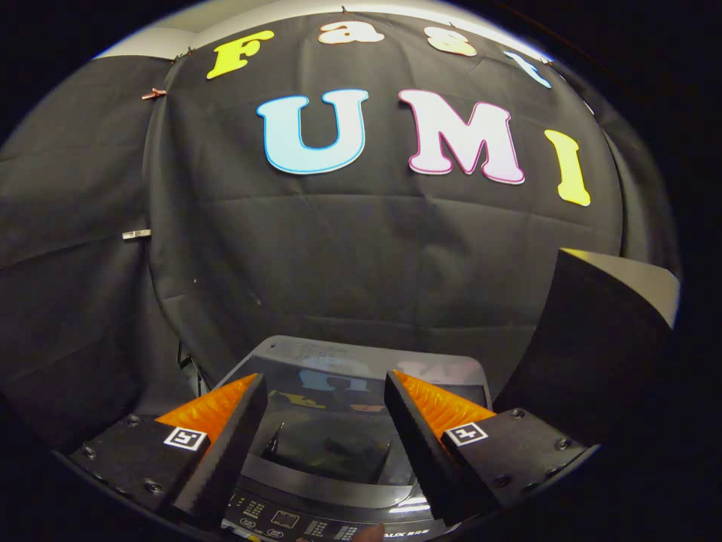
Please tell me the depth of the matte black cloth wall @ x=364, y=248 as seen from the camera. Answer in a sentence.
The depth is 0.520 m.

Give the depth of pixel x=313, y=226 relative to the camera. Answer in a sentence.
It's about 0.517 m away.

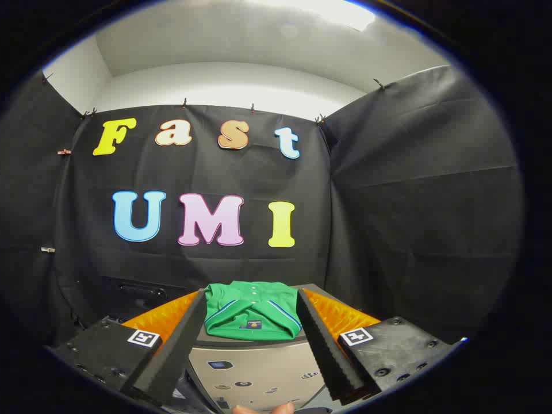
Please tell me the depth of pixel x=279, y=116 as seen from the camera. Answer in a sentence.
The depth is 1.281 m.

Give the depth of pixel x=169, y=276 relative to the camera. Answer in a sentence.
It's about 0.804 m away.

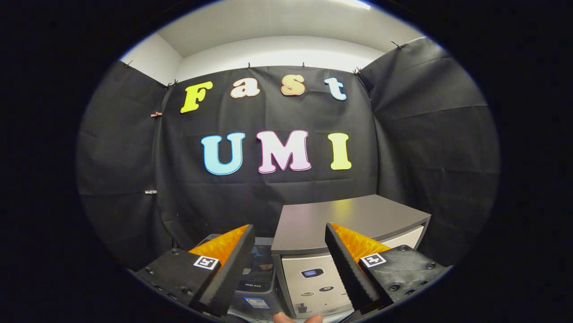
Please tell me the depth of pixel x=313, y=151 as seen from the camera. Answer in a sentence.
The depth is 0.867 m.

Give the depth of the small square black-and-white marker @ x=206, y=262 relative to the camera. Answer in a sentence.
It's about 0.058 m away.

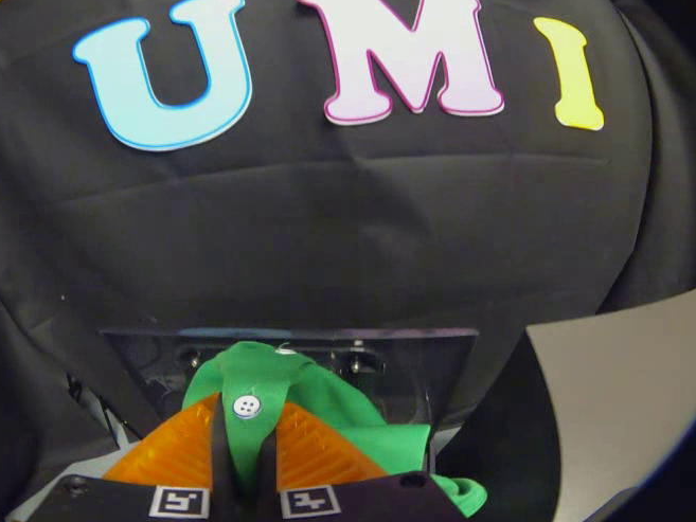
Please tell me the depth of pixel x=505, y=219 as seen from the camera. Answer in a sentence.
The depth is 0.679 m.

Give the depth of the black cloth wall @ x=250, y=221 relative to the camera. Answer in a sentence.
It's about 0.619 m away.

